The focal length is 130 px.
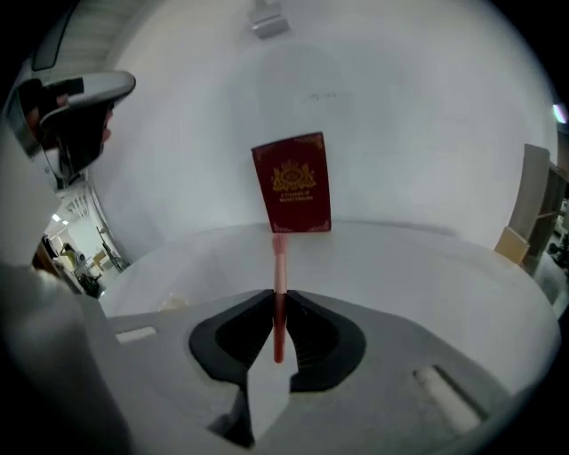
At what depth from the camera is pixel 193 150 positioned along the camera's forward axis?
35.2 cm

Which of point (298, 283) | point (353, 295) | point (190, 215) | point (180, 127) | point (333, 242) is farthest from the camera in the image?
point (190, 215)

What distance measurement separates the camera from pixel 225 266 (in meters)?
0.280

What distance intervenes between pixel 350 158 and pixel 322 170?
0.311ft

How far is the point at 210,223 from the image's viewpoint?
48.1 cm

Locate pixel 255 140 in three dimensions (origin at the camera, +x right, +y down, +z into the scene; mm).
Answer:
(-66, -210, 302)

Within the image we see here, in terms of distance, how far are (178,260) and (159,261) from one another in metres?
0.100

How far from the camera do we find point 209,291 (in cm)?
22.1

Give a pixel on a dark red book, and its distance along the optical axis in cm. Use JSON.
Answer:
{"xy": [293, 183], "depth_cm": 27.2}

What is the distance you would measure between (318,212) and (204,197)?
0.384m

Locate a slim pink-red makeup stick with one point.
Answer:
[278,266]

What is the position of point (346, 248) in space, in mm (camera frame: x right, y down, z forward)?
(129, 49, 252)

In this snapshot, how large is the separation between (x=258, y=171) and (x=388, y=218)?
1.151 ft

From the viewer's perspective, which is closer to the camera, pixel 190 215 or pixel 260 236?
pixel 260 236

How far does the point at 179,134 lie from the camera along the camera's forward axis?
0.333 metres

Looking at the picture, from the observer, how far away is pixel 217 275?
25.7 centimetres

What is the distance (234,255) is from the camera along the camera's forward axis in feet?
1.009

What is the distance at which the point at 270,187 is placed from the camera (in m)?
0.291
